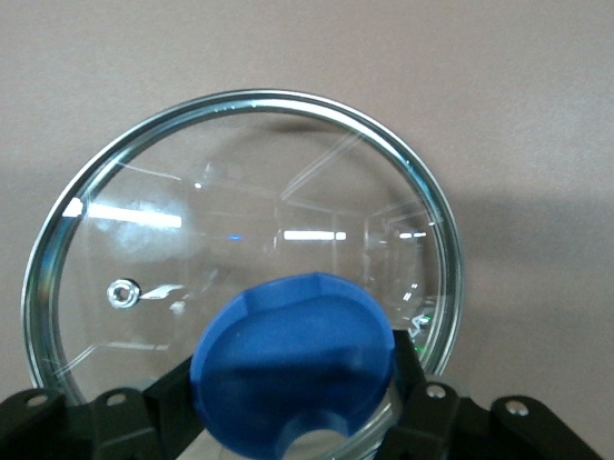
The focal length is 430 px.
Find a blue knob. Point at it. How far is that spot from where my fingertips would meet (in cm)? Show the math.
Where the fingertips would meet: pixel (309, 367), depth ≈ 16.4 cm
Blue knob: pixel (291, 361), depth ≈ 12.1 cm
Forward = object depth − fingertip depth = 12.1 − 16.4 = -4.3 cm
Right of the fingertips ≈ -0.2 cm
Down from the fingertips ≈ -1.8 cm
Total distance = √(forward² + right² + down²) = √((-4.3)² + (-0.2)² + (-1.8)²) = 4.7 cm
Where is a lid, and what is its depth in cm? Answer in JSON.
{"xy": [235, 191], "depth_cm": 20.2}
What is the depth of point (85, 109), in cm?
20.4
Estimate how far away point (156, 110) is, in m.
0.20
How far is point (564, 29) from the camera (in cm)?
20.3
